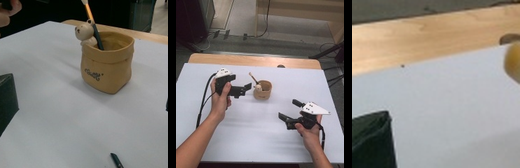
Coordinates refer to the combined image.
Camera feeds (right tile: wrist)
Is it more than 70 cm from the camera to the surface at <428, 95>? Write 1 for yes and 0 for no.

0

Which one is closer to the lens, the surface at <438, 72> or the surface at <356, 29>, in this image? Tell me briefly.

That's the surface at <438, 72>.

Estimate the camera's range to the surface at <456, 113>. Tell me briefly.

It's about 29.9 cm away.

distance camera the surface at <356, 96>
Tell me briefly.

Somewhere near 30.5 cm.

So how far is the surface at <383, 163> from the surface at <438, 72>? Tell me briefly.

Around 24.9 cm, point to point.

